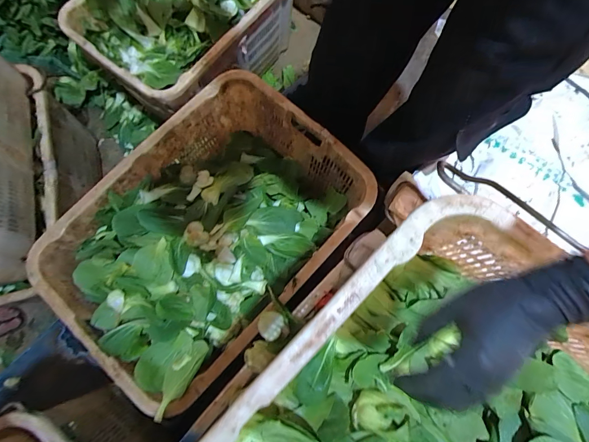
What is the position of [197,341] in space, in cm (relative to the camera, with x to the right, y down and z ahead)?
(-21.6, 26.9, 70.6)

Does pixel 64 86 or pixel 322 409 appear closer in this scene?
pixel 322 409

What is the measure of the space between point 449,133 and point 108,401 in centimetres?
112.8

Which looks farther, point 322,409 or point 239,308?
point 239,308

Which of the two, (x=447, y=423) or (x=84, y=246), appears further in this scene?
(x=84, y=246)

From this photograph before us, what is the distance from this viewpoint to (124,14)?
1.111m

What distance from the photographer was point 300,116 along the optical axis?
2.493 feet

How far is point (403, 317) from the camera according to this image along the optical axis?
0.484 m

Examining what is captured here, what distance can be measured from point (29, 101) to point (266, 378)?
1109 millimetres

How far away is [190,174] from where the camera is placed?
0.903 metres

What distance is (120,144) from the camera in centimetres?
135.4

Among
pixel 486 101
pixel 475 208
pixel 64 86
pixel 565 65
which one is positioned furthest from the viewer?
pixel 64 86

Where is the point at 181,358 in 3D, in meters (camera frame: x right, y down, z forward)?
(-0.249, 0.303, 0.699)

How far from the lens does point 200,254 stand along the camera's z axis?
2.618ft

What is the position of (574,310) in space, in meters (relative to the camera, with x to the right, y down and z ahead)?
(0.195, 0.063, 0.226)

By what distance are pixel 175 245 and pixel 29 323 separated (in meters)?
1.035

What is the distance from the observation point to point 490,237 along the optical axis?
1.219ft

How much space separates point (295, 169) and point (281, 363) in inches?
28.54

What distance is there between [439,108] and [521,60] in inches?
5.44

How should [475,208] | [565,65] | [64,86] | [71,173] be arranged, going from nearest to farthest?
[475,208], [565,65], [71,173], [64,86]

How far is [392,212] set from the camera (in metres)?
0.697

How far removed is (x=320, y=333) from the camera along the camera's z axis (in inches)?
12.73

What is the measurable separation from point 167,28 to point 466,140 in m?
1.005
